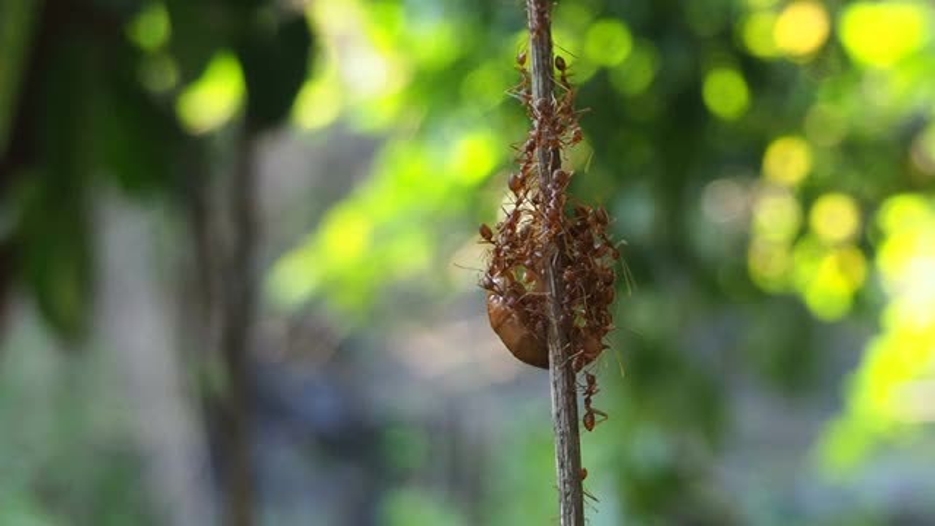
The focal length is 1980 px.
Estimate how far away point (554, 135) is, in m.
0.27
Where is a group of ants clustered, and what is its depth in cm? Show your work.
Location: (550, 244)
Edges: (523, 51), (588, 428)
Apparent size = √((588 − 523)² + (428 − 51)²) = 383 px
Real size ≈ 5.3 cm
Depth = focal length × real size ÷ apparent size = 1980 × 5.3 ÷ 383 = 27.4 cm
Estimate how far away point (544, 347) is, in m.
0.27
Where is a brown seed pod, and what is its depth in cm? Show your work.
Location: (516, 333)
Edges: (487, 295), (545, 367)
Apparent size = √((545 − 487)² + (367 − 295)²) = 92 px
Real size ≈ 1.3 cm
Depth = focal length × real size ÷ apparent size = 1980 × 1.3 ÷ 92 = 28.0 cm
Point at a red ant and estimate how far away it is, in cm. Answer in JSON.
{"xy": [588, 406], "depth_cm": 29.7}
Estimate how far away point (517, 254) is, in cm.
27.9
